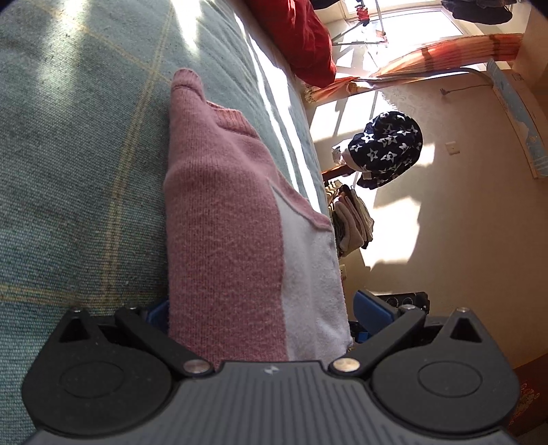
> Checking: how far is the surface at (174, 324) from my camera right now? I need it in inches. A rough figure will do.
4 inches
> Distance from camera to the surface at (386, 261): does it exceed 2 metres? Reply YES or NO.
NO
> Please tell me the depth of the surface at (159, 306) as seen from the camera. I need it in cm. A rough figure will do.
10 centimetres
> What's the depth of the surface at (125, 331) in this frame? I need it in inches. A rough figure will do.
3 inches
